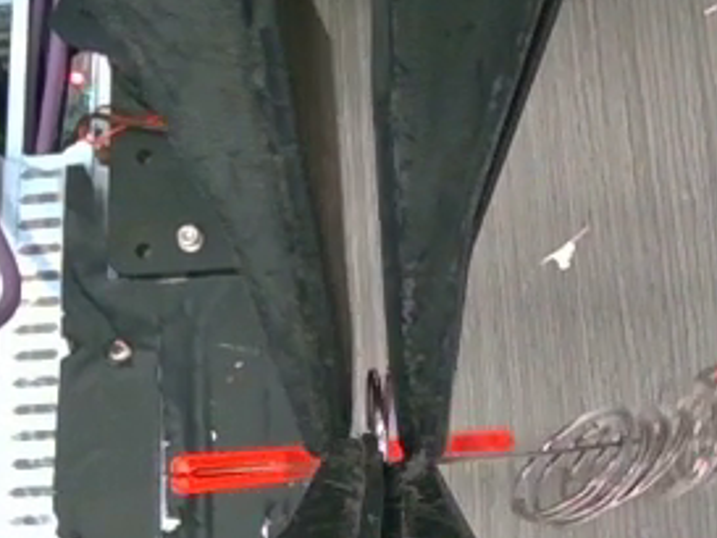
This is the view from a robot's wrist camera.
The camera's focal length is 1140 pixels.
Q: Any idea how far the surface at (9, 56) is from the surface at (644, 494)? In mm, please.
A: Approximately 321 mm.
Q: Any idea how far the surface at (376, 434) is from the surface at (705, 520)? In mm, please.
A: Approximately 297 mm.
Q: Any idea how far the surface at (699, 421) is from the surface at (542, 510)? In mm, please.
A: Approximately 68 mm.
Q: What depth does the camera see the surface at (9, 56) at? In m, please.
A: I'd estimate 0.50 m.
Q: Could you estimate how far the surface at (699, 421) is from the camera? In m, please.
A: Somewhere near 0.42 m.
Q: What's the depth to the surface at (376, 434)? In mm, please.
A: The surface at (376, 434) sits about 149 mm away.
